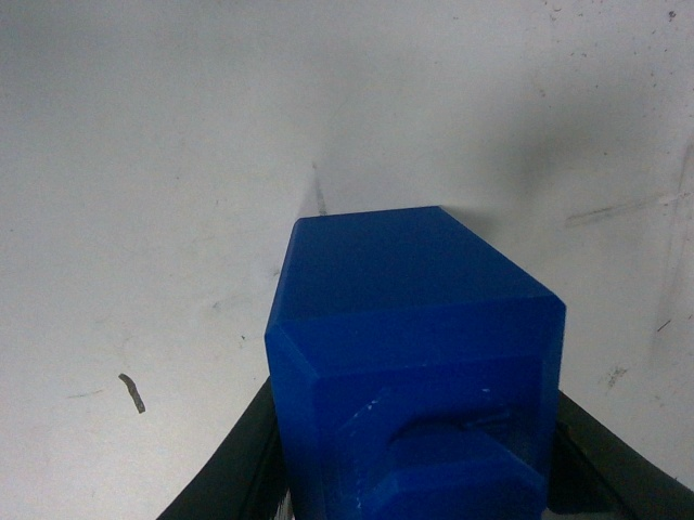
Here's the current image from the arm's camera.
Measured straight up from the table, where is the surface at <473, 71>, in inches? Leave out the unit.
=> 0
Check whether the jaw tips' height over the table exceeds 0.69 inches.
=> Yes
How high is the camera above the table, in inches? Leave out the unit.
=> 5
